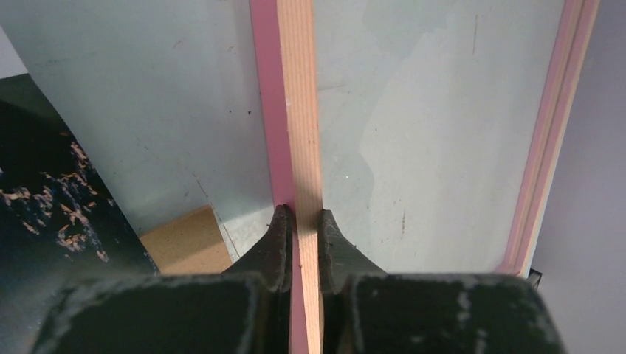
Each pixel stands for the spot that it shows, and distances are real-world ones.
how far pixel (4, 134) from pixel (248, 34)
Looks like 8.1 centimeters.

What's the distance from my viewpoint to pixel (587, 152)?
43.3 centimeters or so.

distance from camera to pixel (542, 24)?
Approximately 26.7 centimeters.

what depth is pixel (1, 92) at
I'd say 8.2 centimeters.

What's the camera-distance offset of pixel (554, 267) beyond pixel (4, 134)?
Pixel (554, 267) is 44.4 centimeters farther back.

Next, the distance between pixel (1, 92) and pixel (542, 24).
Somewhere around 34.9 centimeters.

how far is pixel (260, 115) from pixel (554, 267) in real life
Somewhere around 60.9 centimeters.

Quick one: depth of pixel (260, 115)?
Estimated at 13.3 centimeters.

